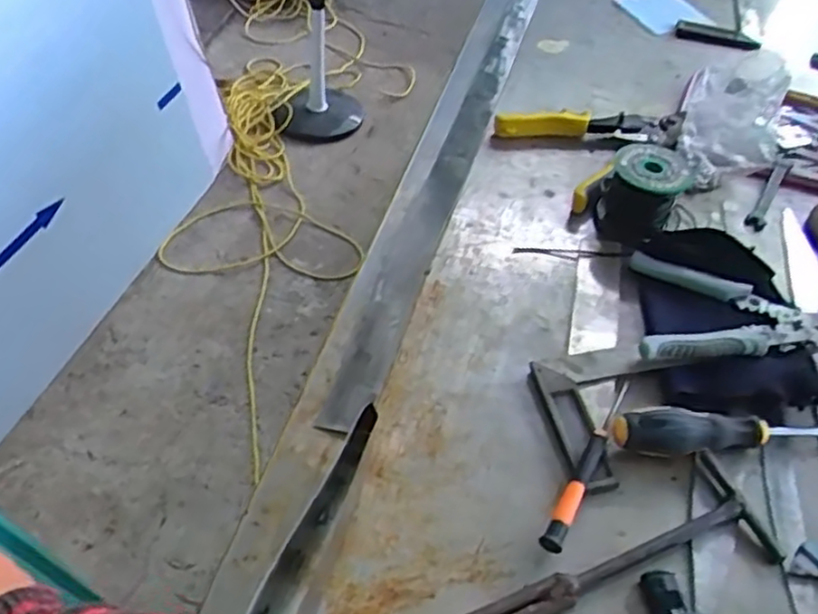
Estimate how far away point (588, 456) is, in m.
0.492
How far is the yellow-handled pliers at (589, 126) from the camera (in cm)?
79.6
